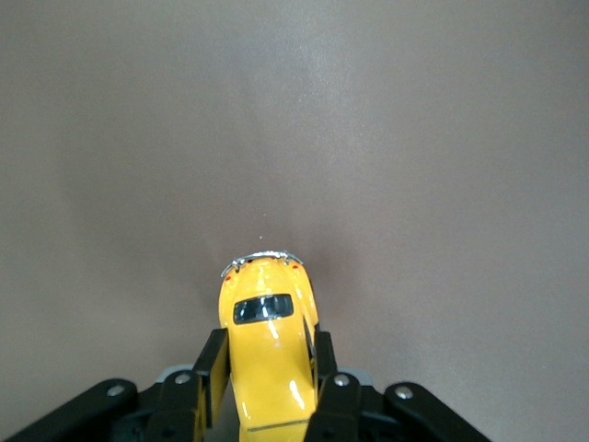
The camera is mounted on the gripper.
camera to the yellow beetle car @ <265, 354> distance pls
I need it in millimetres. The yellow beetle car @ <265, 354> sits about 146 millimetres away.
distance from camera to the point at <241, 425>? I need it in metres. Its depth is about 0.142 metres.
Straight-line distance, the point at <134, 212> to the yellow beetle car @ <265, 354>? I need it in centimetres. It's about 10.4 centimetres.
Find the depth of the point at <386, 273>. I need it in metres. Maybe 0.179 metres.
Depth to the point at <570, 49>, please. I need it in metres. 0.176 metres from the camera.
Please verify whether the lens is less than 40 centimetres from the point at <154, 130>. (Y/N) Y
